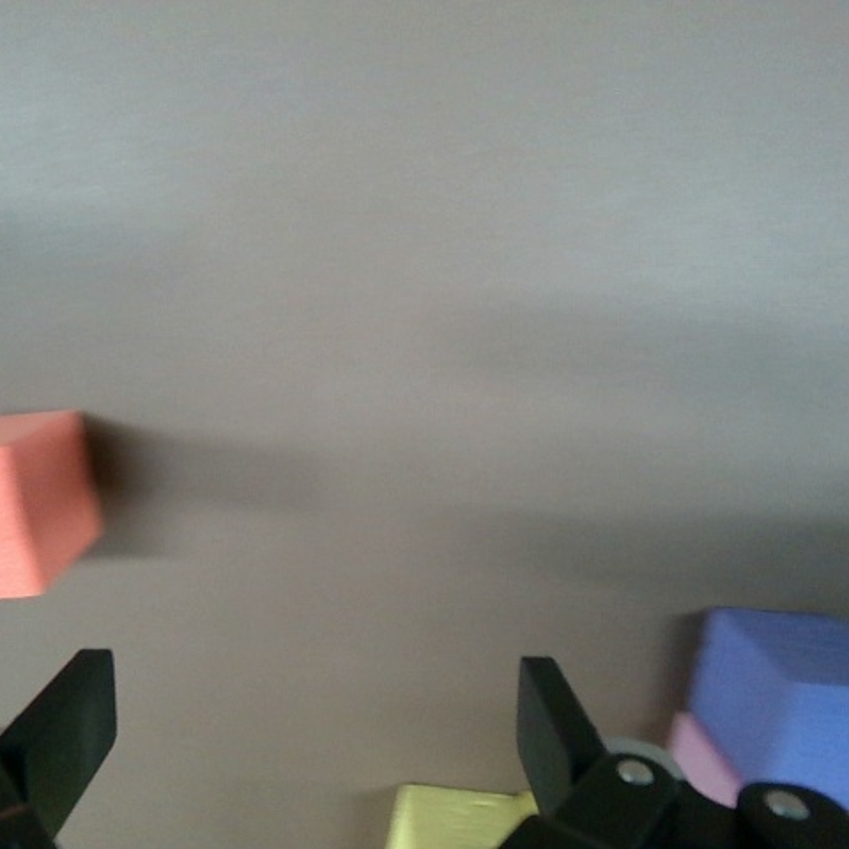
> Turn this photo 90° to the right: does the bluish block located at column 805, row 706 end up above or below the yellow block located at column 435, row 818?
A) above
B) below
B)
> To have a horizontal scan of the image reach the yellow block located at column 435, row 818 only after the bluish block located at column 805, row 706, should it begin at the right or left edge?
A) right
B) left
A)
